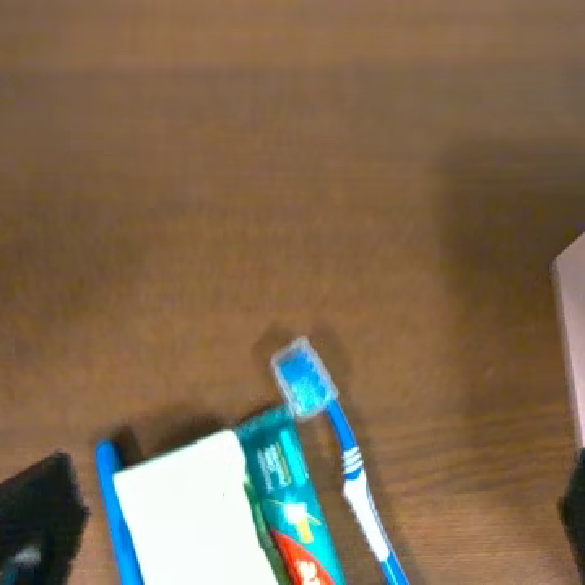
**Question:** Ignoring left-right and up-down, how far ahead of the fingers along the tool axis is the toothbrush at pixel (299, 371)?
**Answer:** 154 millimeters.

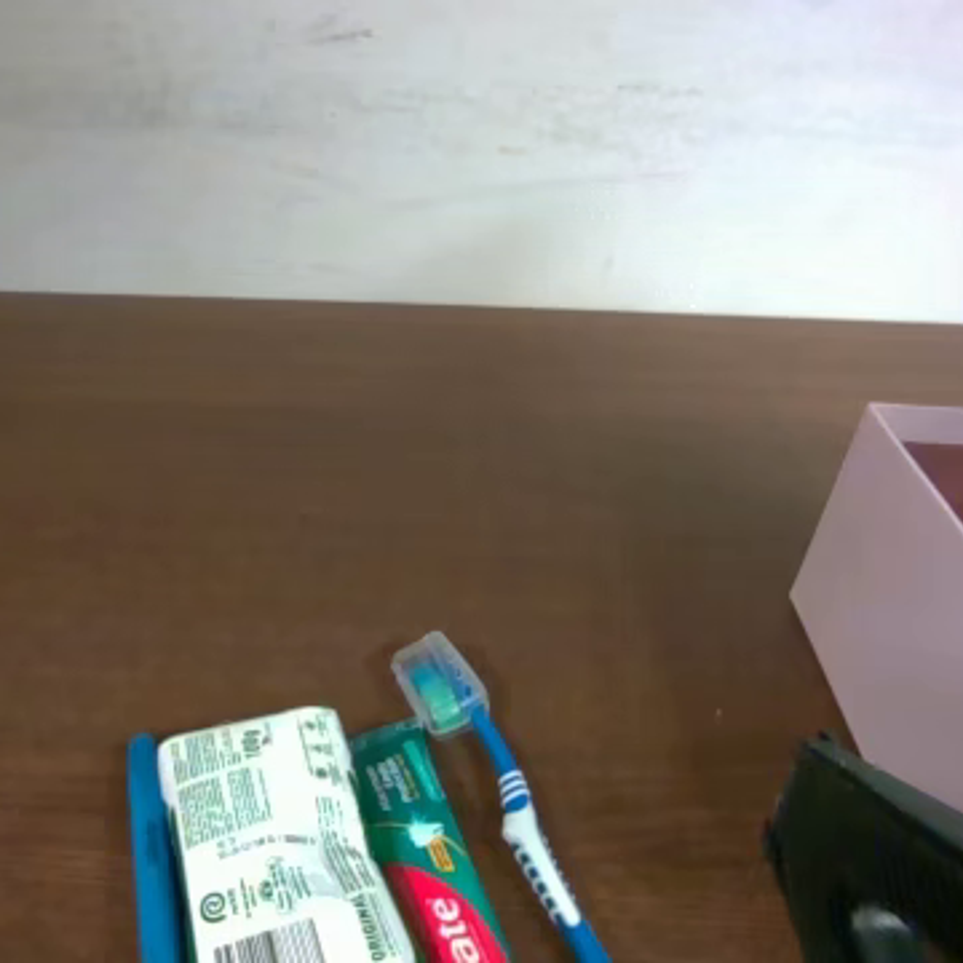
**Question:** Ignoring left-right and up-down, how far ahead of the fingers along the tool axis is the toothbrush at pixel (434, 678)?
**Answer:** 173 millimeters.

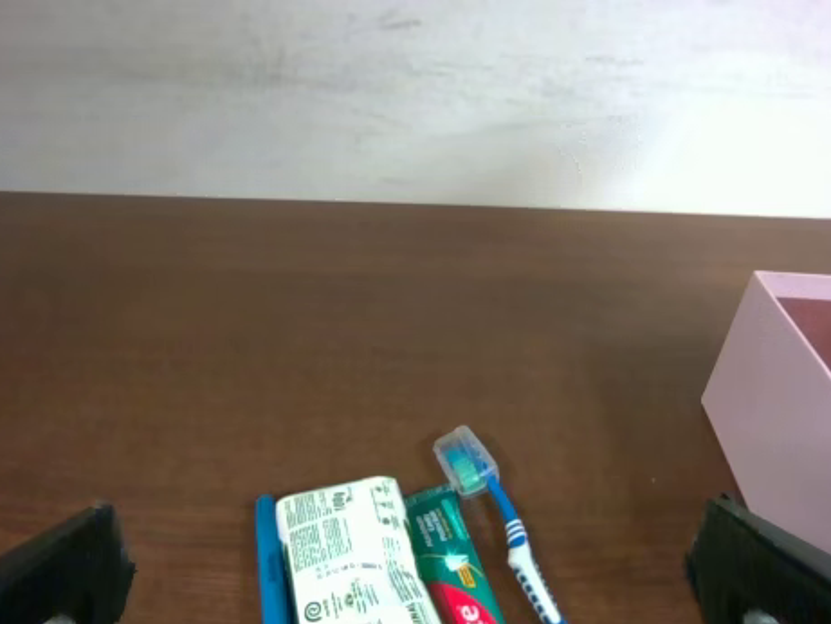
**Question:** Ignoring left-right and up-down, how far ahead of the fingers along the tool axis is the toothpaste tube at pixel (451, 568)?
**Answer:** 107 millimeters.

